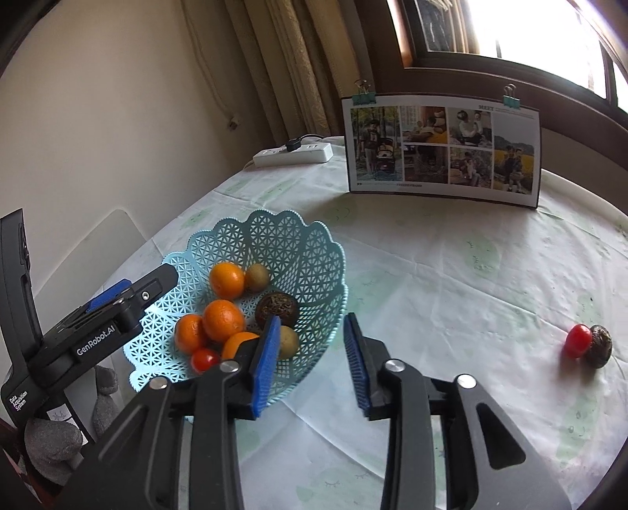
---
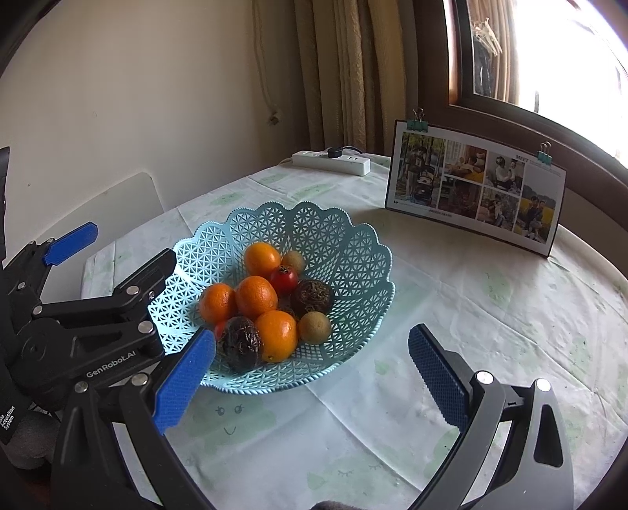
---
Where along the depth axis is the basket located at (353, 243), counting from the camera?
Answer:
9.2 inches
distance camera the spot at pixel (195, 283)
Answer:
9.1 inches
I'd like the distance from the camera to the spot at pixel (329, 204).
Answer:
15.0 inches
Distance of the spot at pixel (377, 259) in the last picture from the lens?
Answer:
8.0 inches
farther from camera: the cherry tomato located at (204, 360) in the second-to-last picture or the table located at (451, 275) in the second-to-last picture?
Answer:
The table
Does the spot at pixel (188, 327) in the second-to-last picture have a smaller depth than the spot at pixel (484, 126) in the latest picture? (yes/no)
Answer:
Yes
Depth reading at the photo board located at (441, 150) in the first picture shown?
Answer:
10.3 inches
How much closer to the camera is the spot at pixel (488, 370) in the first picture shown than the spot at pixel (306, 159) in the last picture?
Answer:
15.7 inches
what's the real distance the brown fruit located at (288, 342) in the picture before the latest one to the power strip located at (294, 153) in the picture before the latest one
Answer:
16.3 inches
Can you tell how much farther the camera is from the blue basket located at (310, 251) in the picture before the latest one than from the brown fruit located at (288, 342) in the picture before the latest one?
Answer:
2.2 inches
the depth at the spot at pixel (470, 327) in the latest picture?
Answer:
7.3 inches
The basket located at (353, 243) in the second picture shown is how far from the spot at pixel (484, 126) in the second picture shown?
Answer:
26.2 inches
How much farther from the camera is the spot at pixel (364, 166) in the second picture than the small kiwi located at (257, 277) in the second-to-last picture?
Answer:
9.4 inches
